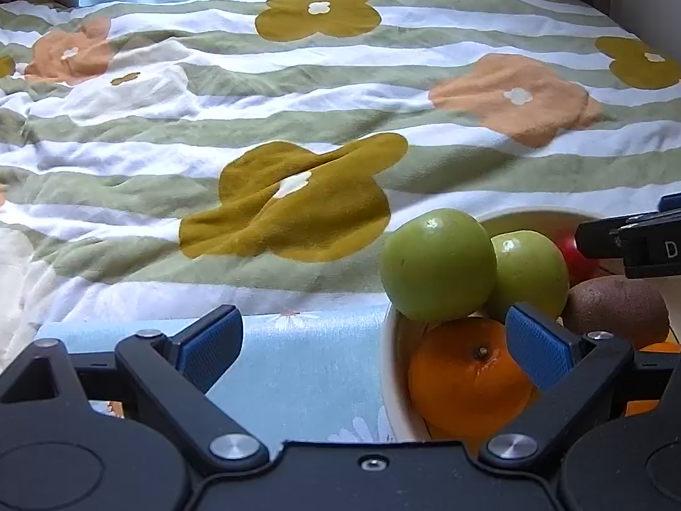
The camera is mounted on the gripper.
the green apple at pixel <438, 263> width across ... 2.1 inches
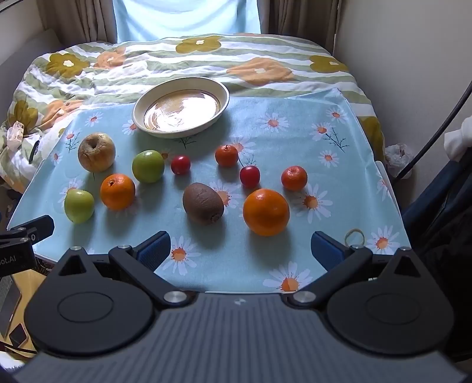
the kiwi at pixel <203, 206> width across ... 1.9 inches
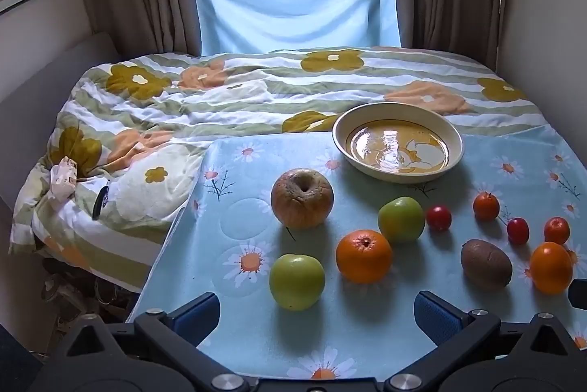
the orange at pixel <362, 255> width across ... 2.2 inches
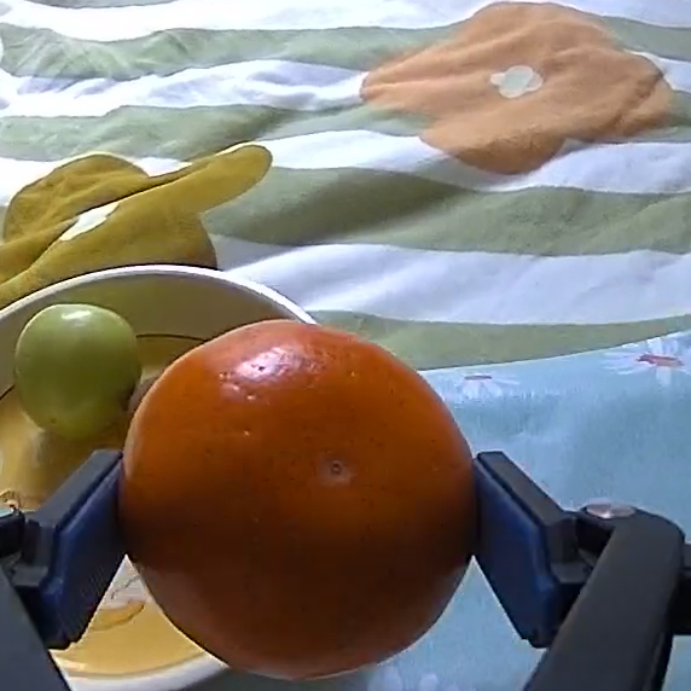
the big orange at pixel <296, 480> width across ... 1.9 inches
